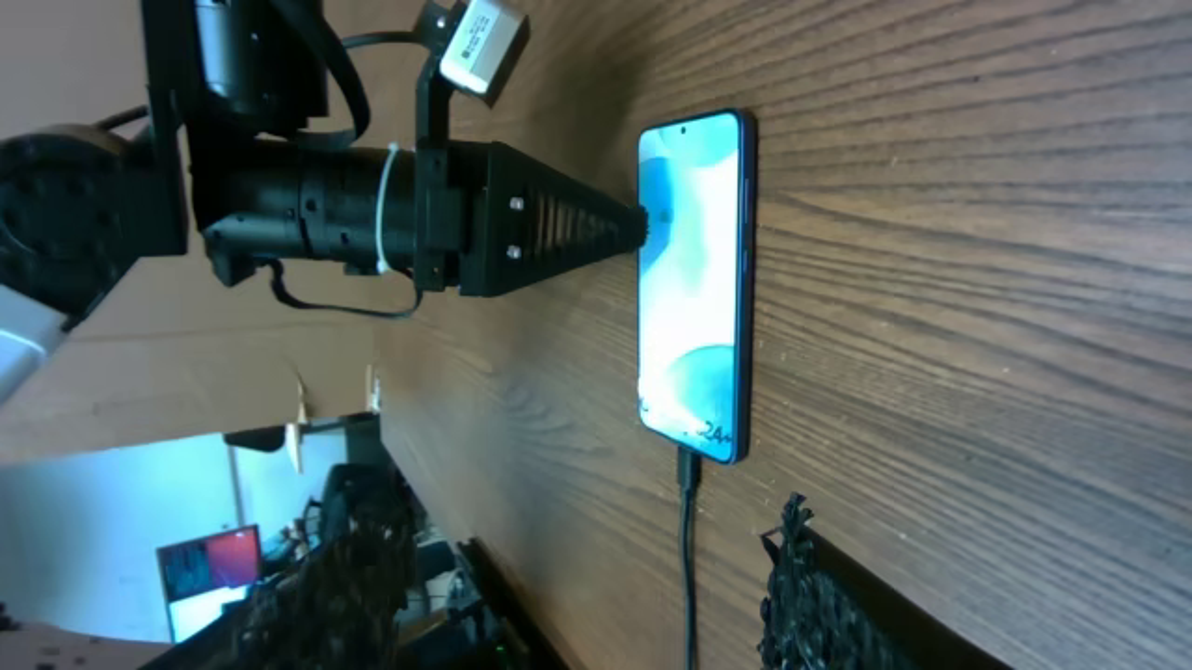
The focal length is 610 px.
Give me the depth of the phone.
about 27.1 cm
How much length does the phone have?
about 15.5 cm
